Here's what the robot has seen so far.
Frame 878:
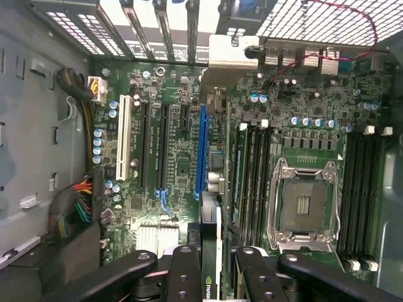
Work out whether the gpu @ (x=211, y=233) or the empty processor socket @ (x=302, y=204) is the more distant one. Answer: empty processor socket
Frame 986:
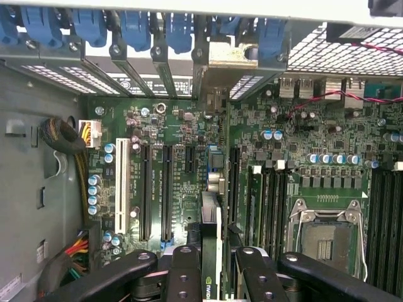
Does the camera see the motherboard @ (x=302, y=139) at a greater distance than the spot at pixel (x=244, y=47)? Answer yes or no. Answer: Yes
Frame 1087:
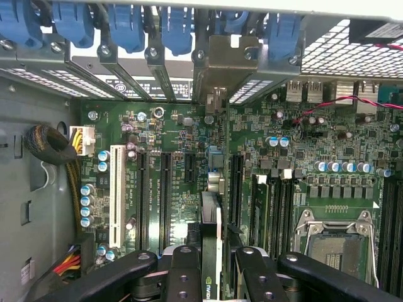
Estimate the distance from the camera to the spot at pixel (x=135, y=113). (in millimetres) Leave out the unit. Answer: 214
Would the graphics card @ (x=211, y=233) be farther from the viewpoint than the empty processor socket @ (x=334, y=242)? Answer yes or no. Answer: No
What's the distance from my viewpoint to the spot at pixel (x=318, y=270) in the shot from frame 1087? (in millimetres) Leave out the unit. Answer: 88
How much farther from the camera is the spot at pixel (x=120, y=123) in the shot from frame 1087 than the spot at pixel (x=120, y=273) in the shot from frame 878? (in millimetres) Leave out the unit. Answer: 128
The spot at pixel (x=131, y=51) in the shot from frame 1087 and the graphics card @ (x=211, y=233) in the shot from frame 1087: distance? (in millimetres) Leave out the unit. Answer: 100
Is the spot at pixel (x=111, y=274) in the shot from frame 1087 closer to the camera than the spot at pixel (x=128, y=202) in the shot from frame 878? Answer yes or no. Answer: Yes
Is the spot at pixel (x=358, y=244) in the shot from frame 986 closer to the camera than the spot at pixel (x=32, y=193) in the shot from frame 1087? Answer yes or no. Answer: No
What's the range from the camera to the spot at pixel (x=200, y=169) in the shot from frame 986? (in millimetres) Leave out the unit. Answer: 235
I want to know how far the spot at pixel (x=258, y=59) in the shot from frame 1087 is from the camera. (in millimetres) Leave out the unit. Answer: 108
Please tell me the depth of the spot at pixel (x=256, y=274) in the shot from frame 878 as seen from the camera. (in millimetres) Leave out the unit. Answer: 86
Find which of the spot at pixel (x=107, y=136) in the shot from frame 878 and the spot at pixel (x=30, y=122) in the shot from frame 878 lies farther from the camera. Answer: spot at pixel (x=107, y=136) in the shot from frame 878
